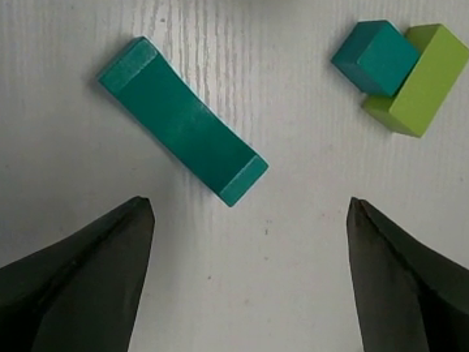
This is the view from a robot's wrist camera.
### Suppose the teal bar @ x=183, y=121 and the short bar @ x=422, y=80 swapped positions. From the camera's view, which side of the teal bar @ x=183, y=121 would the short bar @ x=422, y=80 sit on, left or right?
left

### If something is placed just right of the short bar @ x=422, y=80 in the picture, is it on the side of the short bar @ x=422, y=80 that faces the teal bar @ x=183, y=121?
no

